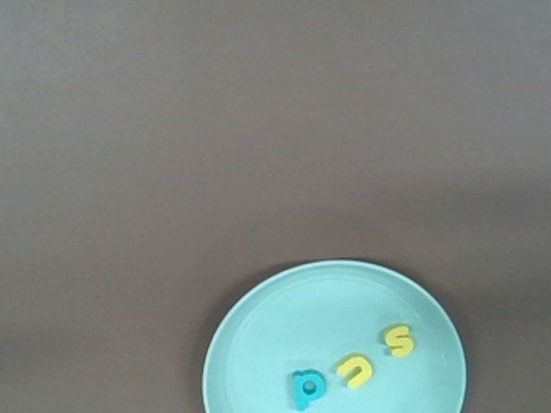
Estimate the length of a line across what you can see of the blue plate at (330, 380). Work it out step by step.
Actual size ~ 19.7 cm
Edges: (204, 380), (465, 380)
Size in pixels = 465 - 204 = 261 px
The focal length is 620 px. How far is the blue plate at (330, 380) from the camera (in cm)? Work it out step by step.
Depth = focal length * actual size / size in pixels = 620 * 19.7 / 261 = 46.8 cm
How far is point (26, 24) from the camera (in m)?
0.42
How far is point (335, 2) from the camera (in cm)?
41.8
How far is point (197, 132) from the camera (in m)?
0.44
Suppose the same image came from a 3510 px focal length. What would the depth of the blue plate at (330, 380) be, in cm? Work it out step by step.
Depth = focal length * actual size / size in pixels = 3510 * 19.7 / 261 = 264.9 cm
